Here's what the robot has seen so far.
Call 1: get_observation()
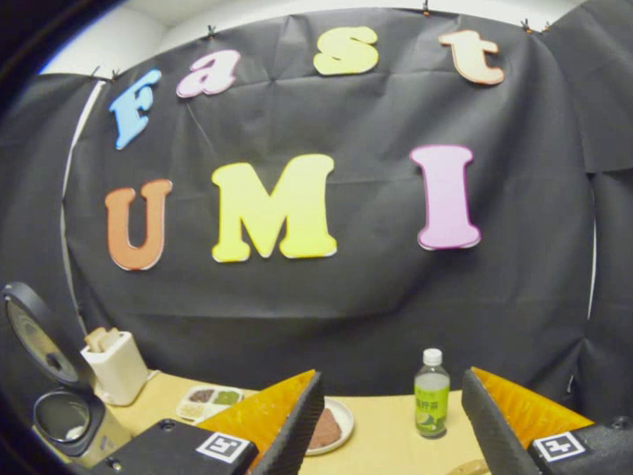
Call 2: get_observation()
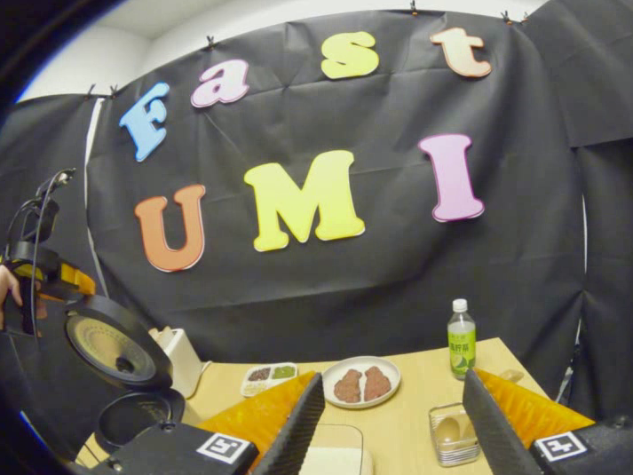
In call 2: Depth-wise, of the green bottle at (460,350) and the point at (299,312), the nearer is the green bottle at (460,350).
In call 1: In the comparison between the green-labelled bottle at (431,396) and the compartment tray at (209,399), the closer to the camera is the green-labelled bottle.
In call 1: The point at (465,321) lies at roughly 663 mm from the camera.
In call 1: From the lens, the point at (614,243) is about 454 mm away.
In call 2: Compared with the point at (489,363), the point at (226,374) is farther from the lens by 233 mm.
